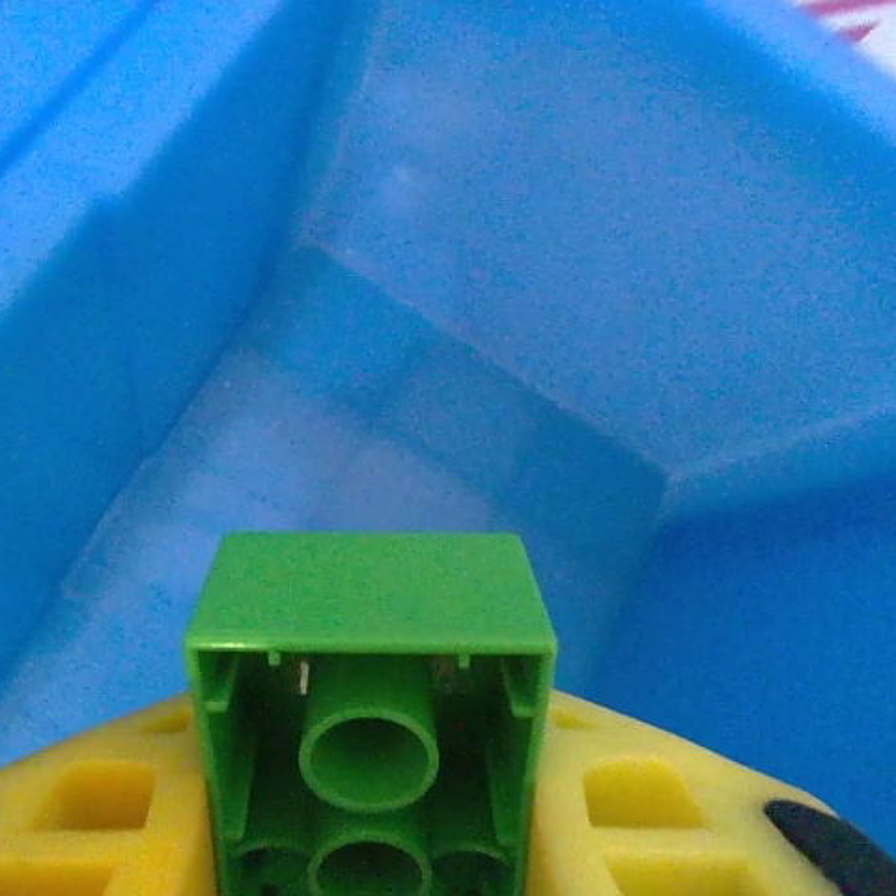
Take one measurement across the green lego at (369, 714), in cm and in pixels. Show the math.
Physical size ≈ 2.9 cm
Edges: (198, 714), (544, 714)
Size in the image = 544 - 198 = 346 px
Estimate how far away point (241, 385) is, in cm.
18.5
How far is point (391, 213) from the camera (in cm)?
17.1
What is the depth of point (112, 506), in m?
0.168
